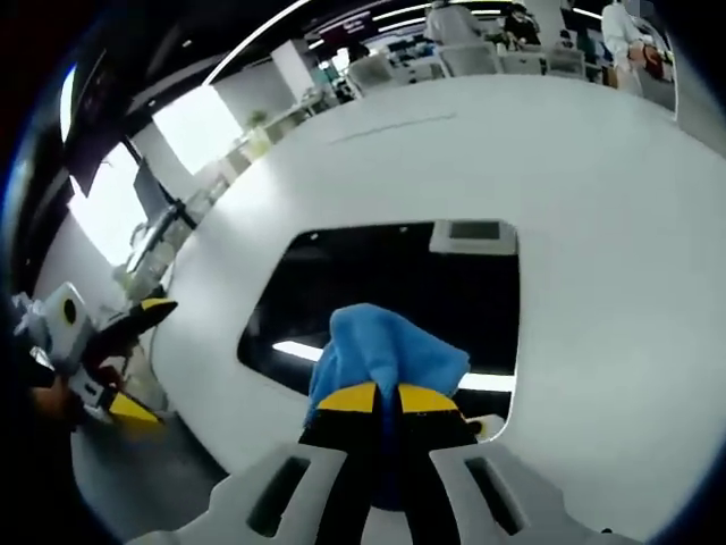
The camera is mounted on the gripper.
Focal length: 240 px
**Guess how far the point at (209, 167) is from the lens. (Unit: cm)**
Around 345.9 cm.

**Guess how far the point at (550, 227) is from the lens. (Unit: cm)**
Around 15.5 cm.

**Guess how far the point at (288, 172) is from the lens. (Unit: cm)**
Around 46.8 cm.

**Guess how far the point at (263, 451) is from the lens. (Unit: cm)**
Around 13.1 cm.

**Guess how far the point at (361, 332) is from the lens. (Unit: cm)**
Around 12.8 cm.

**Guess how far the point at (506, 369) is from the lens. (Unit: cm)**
Around 11.0 cm.

